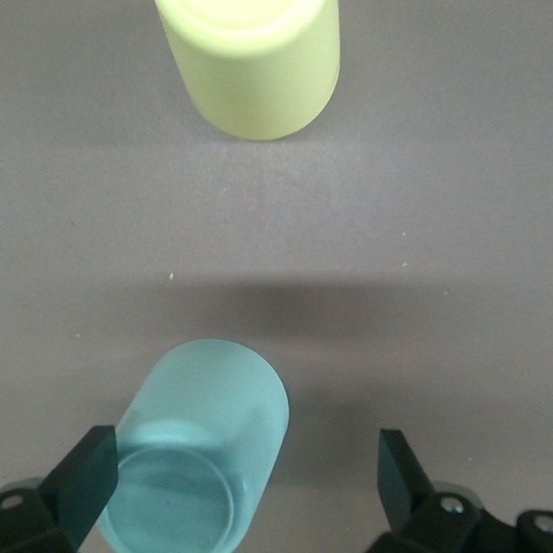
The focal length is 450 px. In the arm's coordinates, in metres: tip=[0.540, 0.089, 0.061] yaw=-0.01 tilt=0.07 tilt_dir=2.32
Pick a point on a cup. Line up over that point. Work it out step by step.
Cup: pixel (205, 444)
Spot straight below the gripper: (252, 440)
Error right in the picture ~ -0.013 m
Error up in the picture ~ 0.007 m
Picture right, in the arm's axes = (cos(yaw), sin(yaw)) = (cos(-0.01), sin(-0.01)) = (1.000, -0.010)
Picture up, in the arm's axes = (-sin(yaw), cos(yaw)) = (0.010, 1.000)
Move = error right * picture right + error up * picture up = -0.013 * (1.000, -0.010) + 0.007 * (0.010, 1.000) = (-0.013, 0.007) m
Target = tip + move = (0.540, 0.089) + (-0.013, 0.007) = (0.527, 0.096) m
Distance to move = sqrt((-0.013)**2 + 0.007**2) = 0.015 m
Already lined up (within 0.02 m)? 0.015 < 0.02, so yes
